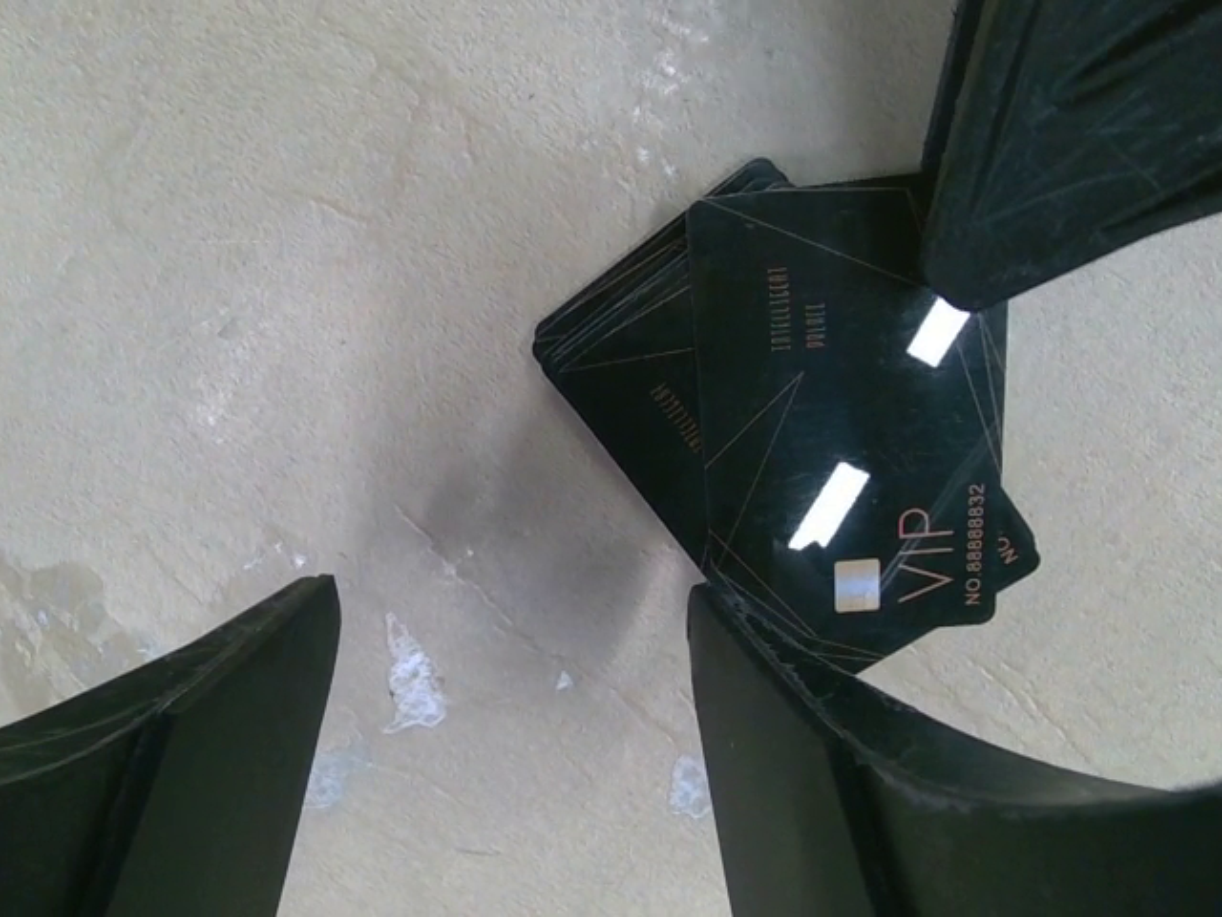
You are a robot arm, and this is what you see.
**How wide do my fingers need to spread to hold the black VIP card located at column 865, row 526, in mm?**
53 mm

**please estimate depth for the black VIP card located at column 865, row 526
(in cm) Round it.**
16 cm

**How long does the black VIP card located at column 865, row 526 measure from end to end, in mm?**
90 mm

